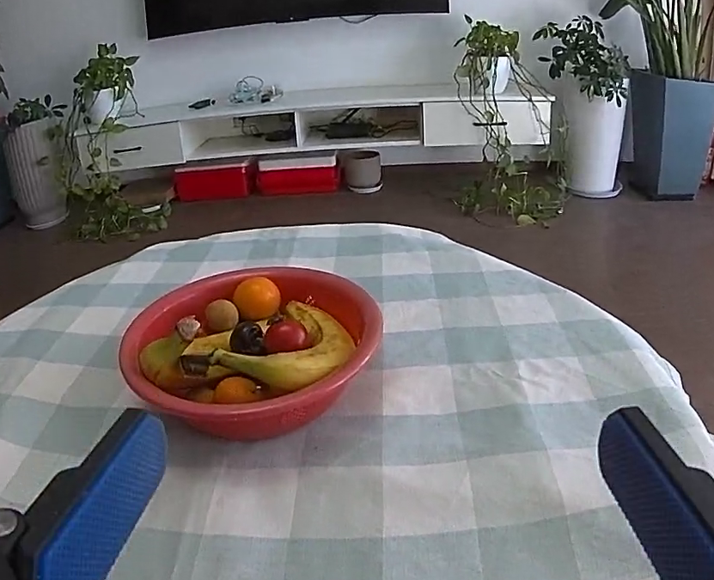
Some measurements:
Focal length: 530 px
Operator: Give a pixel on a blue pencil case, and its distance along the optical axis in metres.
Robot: not in this picture
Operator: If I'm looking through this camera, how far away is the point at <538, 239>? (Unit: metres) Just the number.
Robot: 1.73
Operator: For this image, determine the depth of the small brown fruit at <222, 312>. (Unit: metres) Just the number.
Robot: 0.41
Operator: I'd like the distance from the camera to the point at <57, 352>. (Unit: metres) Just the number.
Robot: 0.44
